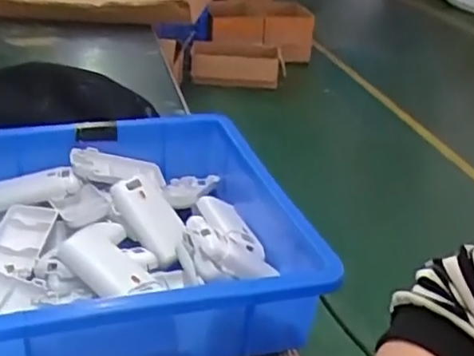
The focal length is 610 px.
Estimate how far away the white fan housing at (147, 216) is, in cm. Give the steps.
Edges: (120, 180), (175, 261)
Physical size ~ 8.9 cm
Size in pixels = sqrt((175 - 120)**2 + (261 - 180)**2) = 98 px
Distance from the camera = focal length * physical size / size in pixels = 610 * 8.9 / 98 = 55.4 cm
